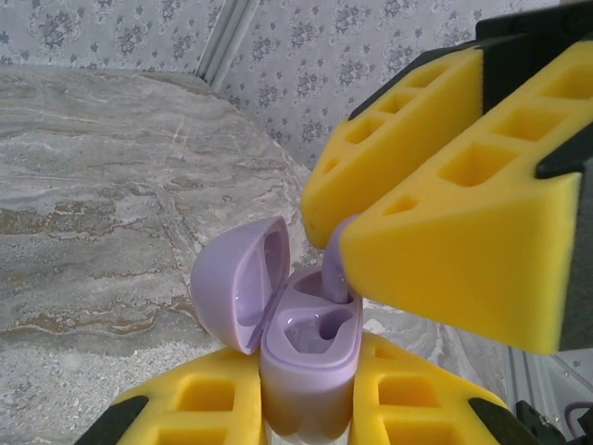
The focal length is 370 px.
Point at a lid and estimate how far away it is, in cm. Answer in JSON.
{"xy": [239, 273], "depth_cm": 7.1}
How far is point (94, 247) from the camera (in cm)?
30.0
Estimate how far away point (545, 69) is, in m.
0.073
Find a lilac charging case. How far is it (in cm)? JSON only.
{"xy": [303, 315], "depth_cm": 8.2}
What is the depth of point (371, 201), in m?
0.095
